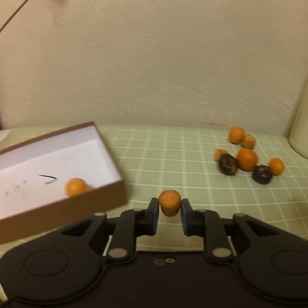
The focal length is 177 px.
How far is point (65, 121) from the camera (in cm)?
44.2
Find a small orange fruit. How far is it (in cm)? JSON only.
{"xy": [169, 203], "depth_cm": 14.1}
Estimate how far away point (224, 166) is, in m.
0.284
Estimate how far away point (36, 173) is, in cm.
26.0
